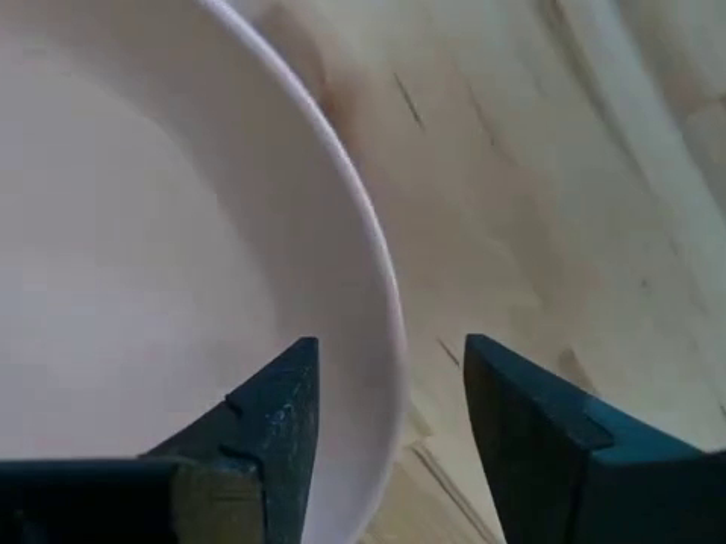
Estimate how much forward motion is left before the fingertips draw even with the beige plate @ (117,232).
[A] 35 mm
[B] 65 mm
A
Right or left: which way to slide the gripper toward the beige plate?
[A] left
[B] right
A
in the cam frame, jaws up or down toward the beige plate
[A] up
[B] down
A
